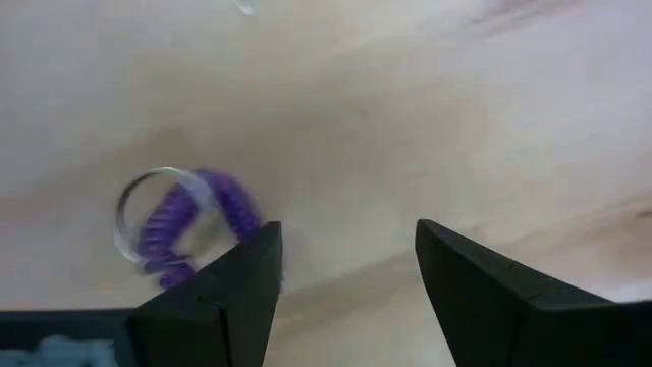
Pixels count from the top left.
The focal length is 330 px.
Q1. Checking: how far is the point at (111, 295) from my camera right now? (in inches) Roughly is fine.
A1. 5 inches.

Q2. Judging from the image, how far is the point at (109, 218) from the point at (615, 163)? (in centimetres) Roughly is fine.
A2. 18 centimetres.

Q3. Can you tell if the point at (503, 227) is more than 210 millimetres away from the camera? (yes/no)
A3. No.

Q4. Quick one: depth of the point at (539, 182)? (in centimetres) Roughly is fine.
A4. 12 centimetres.

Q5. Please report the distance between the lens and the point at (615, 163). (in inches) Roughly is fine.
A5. 5 inches.

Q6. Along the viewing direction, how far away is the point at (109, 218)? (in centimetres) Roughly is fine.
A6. 11 centimetres.

